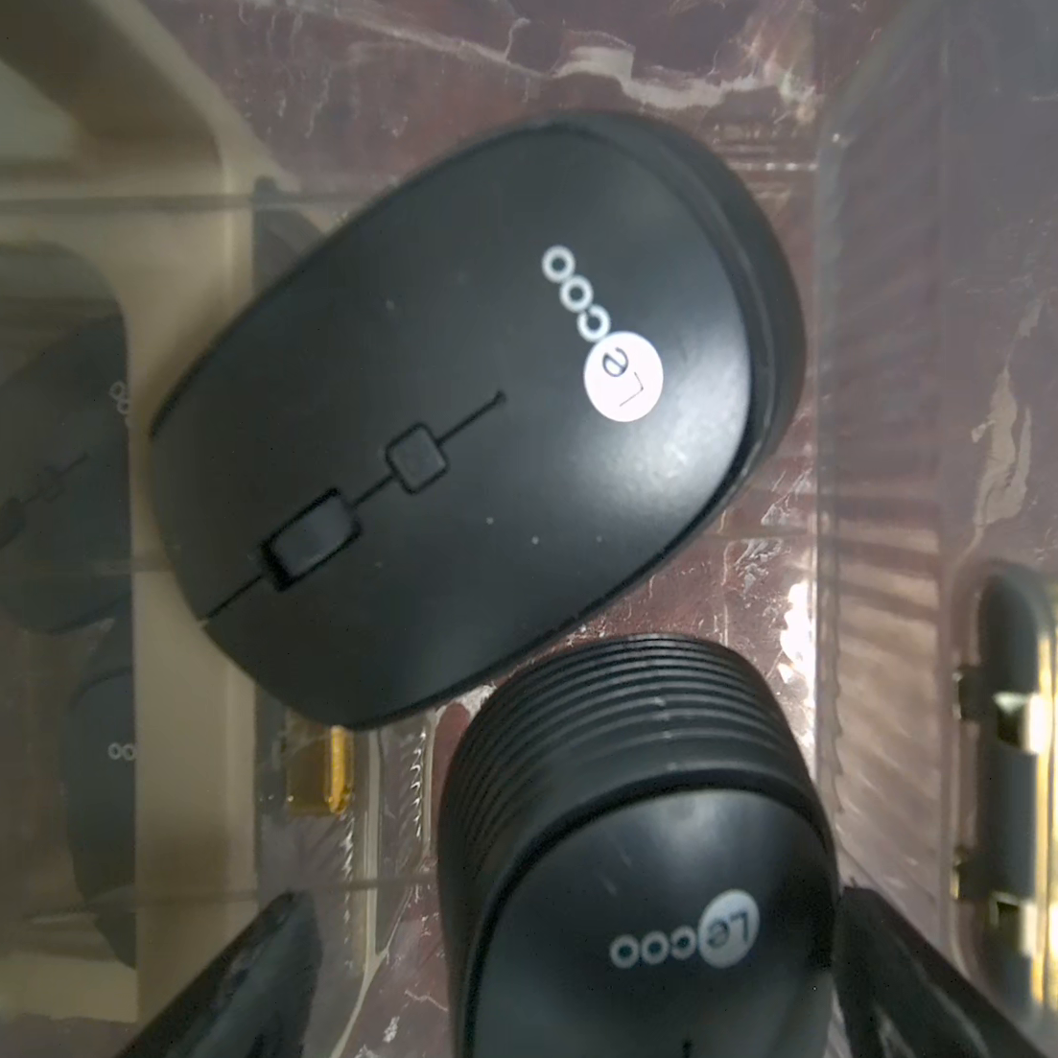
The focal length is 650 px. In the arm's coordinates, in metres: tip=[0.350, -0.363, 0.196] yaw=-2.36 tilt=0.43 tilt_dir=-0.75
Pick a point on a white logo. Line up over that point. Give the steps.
White logo: pixel (724, 937)
Spot straight below the gripper: (573, 918)
Gap right in the picture ≈ 0.021 m
Gap up in the picture ≈ 0.000 m
Picture right, in the arm's axes = (cos(yaw), sin(yaw)) = (cos(-2.36), sin(-2.36)) = (-0.710, -0.704)
Picture up, in the arm's axes = (-sin(yaw), cos(yaw)) = (0.704, -0.710)
Move = gap right * picture right + gap up * picture up = 0.021 * (-0.710, -0.704) + 0.000 * (0.704, -0.710) = (-0.015, -0.015) m
Goal = tip + move = (0.350, -0.363) + (-0.015, -0.015) = (0.335, -0.378) m
Distance to move = sqrt((-0.015)^2 + (-0.015)^2) = 0.021 m
Lined up already (within 0.02 m)? 0.021 >= 0.02, so no
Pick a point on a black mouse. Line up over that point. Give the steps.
Black mouse: pixel (501, 394)
Spot straight below the gripper: (573, 918)
Gap right in the picture ≈ -0.009 m
Gap up in the picture ≈ 0.069 m
Picture right, in the arm's axes = (cos(yaw), sin(yaw)) = (cos(-2.36), sin(-2.36)) = (-0.710, -0.704)
Picture up, in the arm's axes = (-sin(yaw), cos(yaw)) = (0.704, -0.710)
Move = gap right * picture right + gap up * picture up = -0.009 * (-0.710, -0.704) + 0.069 * (0.704, -0.710) = (0.055, -0.043) m
Goal = tip + move = (0.350, -0.363) + (0.055, -0.043) = (0.405, -0.406) m
Distance to move = sqrt(0.055^2 + (-0.043)^2) = 0.070 m
Lined up already (within 0.02 m)? 0.070 >= 0.02, so no
